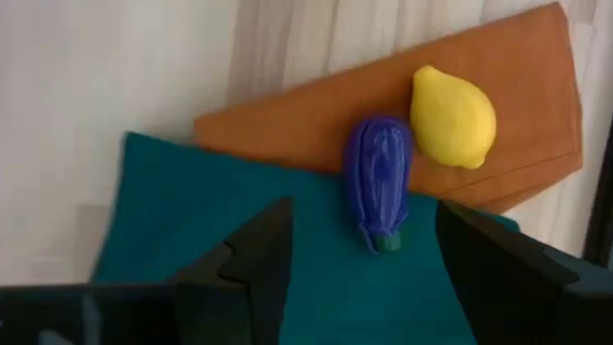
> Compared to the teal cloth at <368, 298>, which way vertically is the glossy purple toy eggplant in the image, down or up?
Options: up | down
up
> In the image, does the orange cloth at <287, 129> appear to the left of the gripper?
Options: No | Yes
Yes
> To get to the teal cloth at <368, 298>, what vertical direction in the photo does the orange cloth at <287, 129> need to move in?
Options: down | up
down
